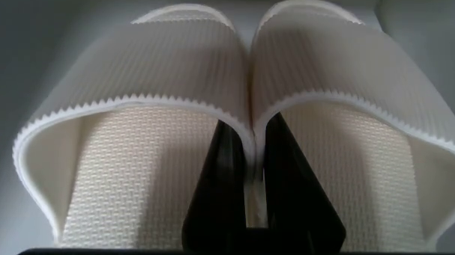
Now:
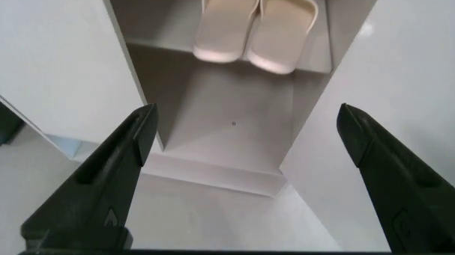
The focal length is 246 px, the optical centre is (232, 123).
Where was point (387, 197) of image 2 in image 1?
on the gripper
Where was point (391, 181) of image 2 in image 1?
on the gripper
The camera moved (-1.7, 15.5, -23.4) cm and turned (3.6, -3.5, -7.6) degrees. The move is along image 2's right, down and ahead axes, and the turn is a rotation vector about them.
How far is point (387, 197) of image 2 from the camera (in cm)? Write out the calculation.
In image 1: it moves with the camera, so can't triangulate
Estimated depth ≈ 9.1 cm
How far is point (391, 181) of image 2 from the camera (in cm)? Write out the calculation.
In image 1: it moves with the camera, so can't triangulate
Estimated depth ≈ 8.8 cm
